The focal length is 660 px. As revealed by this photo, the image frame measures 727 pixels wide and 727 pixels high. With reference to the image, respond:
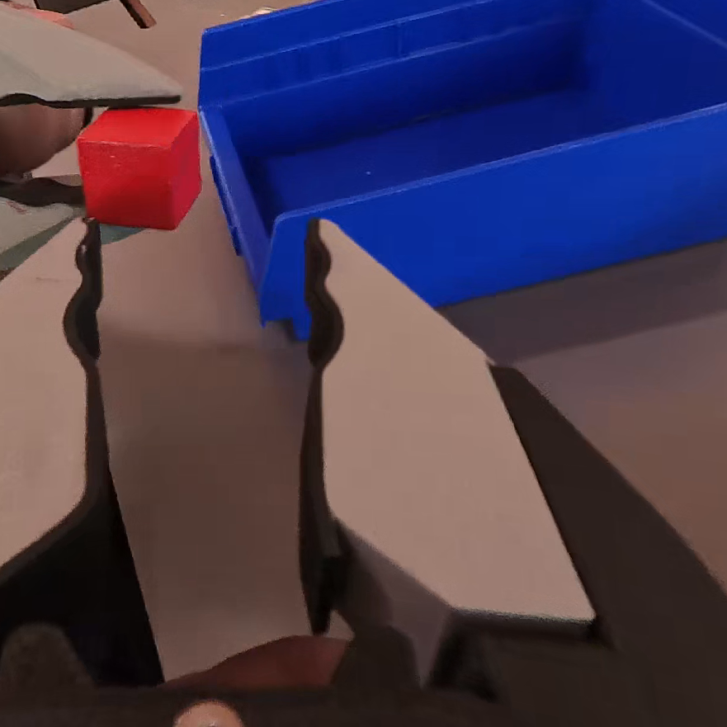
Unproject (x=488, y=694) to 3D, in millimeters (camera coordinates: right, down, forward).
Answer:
(9, 28, 66)

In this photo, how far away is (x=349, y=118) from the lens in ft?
1.598

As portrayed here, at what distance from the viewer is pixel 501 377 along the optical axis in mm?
99

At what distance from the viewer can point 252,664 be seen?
0.256 meters

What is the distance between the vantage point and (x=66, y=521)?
0.221 ft

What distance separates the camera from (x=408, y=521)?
0.077m

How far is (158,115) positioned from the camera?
0.132 meters

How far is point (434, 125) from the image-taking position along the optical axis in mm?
505

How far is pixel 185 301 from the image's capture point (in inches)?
15.53

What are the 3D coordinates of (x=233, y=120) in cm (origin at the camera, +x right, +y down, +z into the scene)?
(-9.6, -17.8, 45.5)

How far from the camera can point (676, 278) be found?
1.326ft
